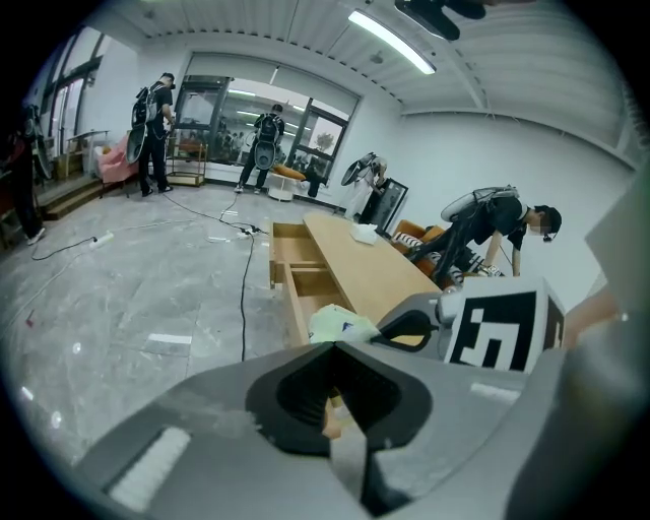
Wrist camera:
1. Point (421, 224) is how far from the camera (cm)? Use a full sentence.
The camera is separated from point (421, 224) by 217.5 cm.
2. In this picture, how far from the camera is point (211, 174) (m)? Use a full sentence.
The range from the camera to point (211, 174) is 2.136 m.
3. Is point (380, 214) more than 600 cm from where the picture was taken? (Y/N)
N
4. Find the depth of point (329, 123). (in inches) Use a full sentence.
Seen from the camera, point (329, 123) lies at a depth of 94.4 in.
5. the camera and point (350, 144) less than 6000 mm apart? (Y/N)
Y
